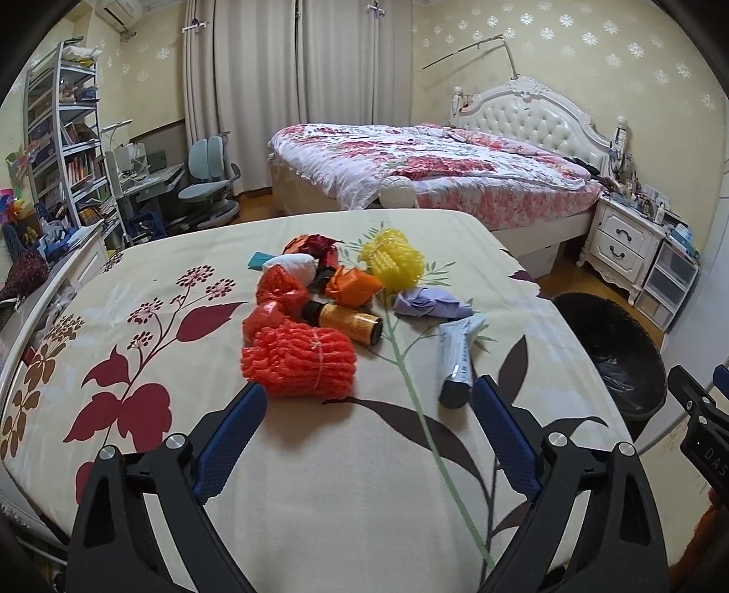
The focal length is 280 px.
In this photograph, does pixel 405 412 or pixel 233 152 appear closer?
pixel 405 412

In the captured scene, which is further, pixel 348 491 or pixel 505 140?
pixel 505 140

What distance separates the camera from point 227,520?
4.75 inches

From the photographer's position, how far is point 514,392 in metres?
0.20

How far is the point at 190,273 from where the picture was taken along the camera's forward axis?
1.117 feet

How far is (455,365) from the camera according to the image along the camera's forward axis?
18.1cm

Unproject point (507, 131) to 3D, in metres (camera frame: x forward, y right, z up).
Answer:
(1.992, 1.319, 1.642)

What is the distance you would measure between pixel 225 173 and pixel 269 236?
2355 mm

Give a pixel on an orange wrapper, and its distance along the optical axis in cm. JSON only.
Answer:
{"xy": [353, 284], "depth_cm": 23.2}

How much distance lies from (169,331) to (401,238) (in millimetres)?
278

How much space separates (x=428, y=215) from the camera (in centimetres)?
46.9

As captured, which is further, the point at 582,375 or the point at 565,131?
the point at 565,131

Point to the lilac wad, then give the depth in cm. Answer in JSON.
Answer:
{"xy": [431, 305], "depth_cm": 25.1}

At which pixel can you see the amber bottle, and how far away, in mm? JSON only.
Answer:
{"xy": [348, 319], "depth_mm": 232}

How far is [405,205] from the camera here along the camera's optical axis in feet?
2.20

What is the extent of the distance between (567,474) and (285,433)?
0.17m

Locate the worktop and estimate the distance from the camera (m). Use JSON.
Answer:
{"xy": [318, 501], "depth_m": 0.139}

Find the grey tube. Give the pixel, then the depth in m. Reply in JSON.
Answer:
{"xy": [458, 360], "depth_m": 0.185}

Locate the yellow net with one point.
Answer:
[393, 260]

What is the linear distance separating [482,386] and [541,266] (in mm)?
1656

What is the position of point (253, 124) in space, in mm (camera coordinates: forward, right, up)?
(2185, -1124, 1815)

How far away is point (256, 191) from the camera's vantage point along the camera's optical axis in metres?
2.67

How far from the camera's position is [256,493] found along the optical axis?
0.14 metres
